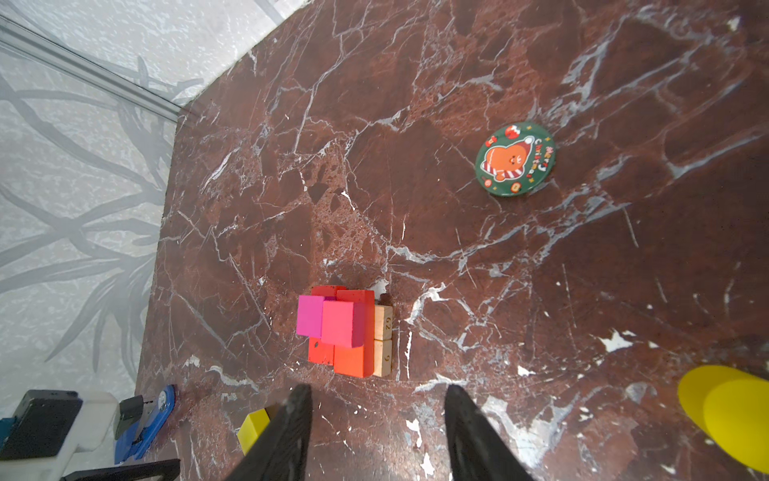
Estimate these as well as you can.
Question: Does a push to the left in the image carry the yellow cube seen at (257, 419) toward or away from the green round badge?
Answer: away from

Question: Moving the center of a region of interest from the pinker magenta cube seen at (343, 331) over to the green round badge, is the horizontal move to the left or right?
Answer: right

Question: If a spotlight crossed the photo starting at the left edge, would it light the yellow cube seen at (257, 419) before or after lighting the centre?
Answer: before

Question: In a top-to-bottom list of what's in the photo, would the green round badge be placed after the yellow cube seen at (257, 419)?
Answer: no

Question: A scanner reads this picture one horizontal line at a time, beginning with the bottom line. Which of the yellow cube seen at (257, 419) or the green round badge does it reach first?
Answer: the yellow cube

